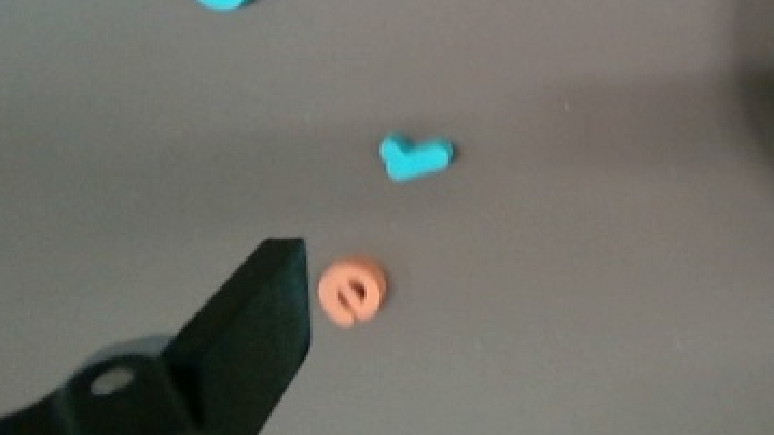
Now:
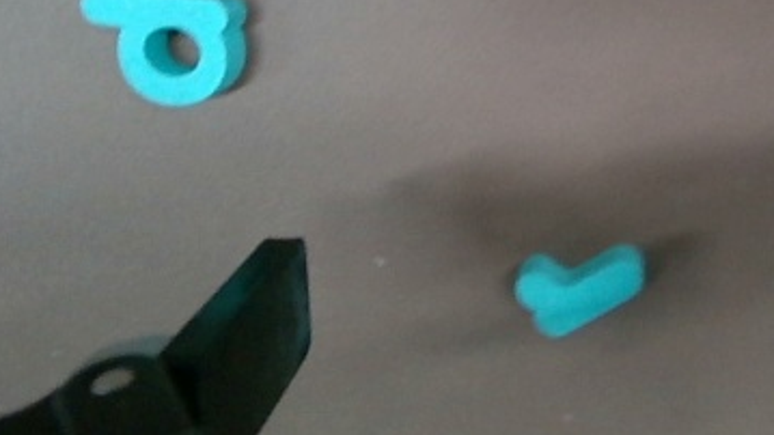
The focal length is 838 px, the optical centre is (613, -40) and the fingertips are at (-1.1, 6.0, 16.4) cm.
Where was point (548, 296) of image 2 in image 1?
[396, 156]
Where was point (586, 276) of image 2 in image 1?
[419, 150]
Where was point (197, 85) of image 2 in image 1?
out of view
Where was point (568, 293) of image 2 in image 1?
[407, 158]
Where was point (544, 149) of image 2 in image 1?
[411, 75]
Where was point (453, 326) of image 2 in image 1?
[341, 162]
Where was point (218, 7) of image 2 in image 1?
out of view
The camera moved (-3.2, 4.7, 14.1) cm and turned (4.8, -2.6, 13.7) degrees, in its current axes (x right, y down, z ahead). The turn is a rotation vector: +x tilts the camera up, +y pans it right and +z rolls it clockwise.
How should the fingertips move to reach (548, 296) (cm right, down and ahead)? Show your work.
Match in image 1: (396, 156)
Lens distortion: small
Corrected for the turn = (396, 156) rotated by (-4.8, 2.6, -13.7) degrees = (492, 271)
Disparity in x = 492 - 548 = -56 px
Pixels from centre = 492 - 613 = -121 px
Depth = (focal length × move right - pixels from centre × move ahead) / disparity = (838 × (-3.2) - (-121) × 14.1) / (-56) = (-2681.6 - (-1706.1)) / (-56) = -975.5 / (-56) = 17.4 cm
Right of the camera = (x - centre x) × depth / focal length = (548 - 613) × 17.4 / 838 = -1.3 cm
Down from the camera = (y - centre y) × depth / focal length = (296 - (-40)) × 17.4 / 838 = 7.0 cm
From the fingertips = (right, down, depth) - fingertips = (-1.3, 7.0, 17.4) - (-1.1, 6.0, 16.4) = (-0.2, 1.0, 1.0) cm
If I closed now, would that point be between the fingertips? maybe
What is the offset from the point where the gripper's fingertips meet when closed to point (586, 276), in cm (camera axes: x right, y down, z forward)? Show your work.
Match in image 1: (419, 150)
Lens distortion: small
Corrected for the turn = (419, 150) rotated by (-4.8, 2.6, -13.7) degrees = (514, 260)
Disparity in x = 514 - 586 = -72 px
Pixels from centre = 514 - 613 = -99 px
Depth = (focal length × move right - pixels from centre × move ahead) / disparity = (838 × (-3.2) - (-99) × 14.1) / (-72) = (-2681.6 - (-1395.9)) / (-72) = -1285.7 / (-72) = 17.9 cm
Right of the camera = (x - centre x) × depth / focal length = (586 - 613) × 17.9 / 838 = -0.6 cm
Down from the camera = (y - centre y) × depth / focal length = (276 - (-40)) × 17.9 / 838 = 6.7 cm
From the fingertips = (right, down, depth) - fingertips = (-0.6, 6.7, 17.9) - (-1.1, 6.0, 16.4) = (0.5, 0.7, 1.5) cm
If I closed now, would that point be between the fingertips? maybe
